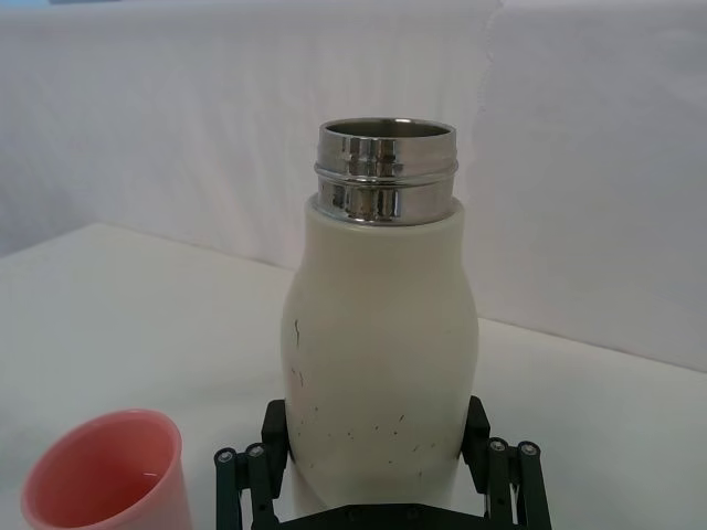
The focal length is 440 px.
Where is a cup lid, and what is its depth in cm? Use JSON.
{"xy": [106, 472], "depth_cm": 23.6}
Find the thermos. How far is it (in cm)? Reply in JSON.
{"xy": [379, 353], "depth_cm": 12.0}
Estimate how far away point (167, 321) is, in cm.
46.0
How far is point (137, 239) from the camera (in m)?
0.649
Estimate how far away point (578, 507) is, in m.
0.271
